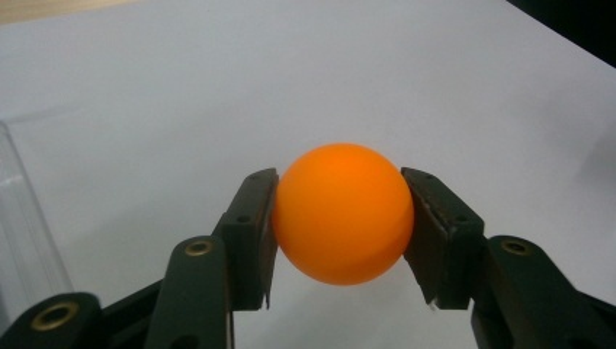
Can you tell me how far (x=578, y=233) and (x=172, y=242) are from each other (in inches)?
11.95

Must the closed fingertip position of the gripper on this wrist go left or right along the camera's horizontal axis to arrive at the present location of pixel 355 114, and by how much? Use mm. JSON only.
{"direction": "right", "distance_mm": 31}

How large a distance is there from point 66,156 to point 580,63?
558mm

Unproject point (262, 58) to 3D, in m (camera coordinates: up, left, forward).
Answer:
(0.106, 0.042, 0.289)

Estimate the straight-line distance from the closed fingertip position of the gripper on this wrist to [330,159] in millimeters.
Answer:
40

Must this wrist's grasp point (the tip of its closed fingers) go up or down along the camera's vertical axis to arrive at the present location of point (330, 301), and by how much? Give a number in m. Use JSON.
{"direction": "down", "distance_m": 0.067}

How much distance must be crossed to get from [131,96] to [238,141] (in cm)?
9.0

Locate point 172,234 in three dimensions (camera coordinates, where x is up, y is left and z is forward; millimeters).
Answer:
(-36, 82, 189)

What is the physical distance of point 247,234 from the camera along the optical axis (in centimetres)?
6.7

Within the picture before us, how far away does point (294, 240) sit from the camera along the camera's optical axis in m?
0.07

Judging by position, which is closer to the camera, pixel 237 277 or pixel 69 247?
pixel 237 277

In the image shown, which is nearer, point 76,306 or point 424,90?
point 76,306

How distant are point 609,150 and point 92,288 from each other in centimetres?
45.1

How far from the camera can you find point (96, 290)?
165 millimetres

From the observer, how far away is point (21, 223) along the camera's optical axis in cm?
17.7

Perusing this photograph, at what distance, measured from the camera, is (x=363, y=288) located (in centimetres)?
19.4

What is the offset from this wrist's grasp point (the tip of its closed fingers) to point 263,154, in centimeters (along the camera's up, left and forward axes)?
(2.2, 4.2, 11.9)

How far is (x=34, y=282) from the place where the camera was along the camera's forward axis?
16.3cm

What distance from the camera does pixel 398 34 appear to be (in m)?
0.36

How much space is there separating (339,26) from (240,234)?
32.8cm

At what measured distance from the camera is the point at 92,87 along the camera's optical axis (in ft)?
0.77

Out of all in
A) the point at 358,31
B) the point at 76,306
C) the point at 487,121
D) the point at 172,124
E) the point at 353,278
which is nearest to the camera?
the point at 76,306

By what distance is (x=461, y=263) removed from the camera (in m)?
0.06

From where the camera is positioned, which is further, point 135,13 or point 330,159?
point 135,13

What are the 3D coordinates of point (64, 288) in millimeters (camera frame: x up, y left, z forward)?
(-60, 128, 164)

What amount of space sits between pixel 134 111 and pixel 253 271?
0.21 m

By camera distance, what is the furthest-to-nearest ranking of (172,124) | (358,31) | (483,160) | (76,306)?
(358,31) → (483,160) → (172,124) → (76,306)
